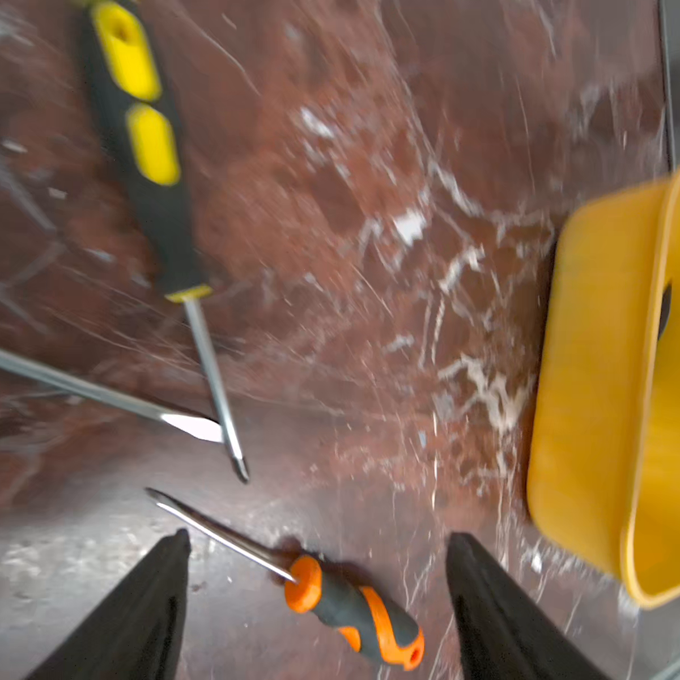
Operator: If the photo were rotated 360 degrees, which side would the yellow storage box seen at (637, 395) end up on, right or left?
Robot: right
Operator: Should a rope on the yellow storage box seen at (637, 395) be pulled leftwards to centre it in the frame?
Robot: yes
